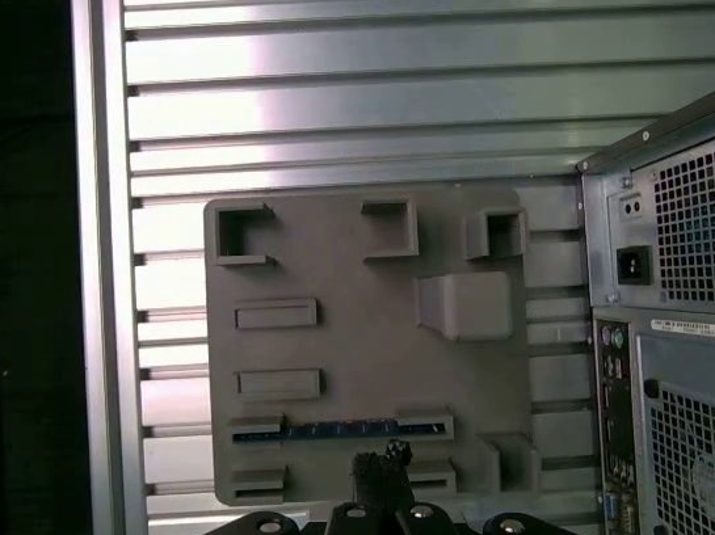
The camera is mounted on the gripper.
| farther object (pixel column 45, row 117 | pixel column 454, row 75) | pixel column 45, row 117 |
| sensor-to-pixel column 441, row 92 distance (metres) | 0.369 |
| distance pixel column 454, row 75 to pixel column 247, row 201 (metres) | 0.175 |
